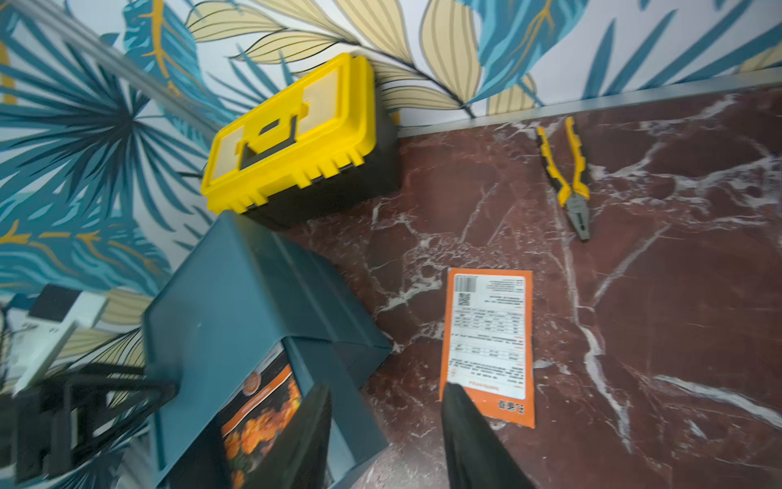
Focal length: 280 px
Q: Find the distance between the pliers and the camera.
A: about 0.359m
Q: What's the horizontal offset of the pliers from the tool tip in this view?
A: 0.243m to the right
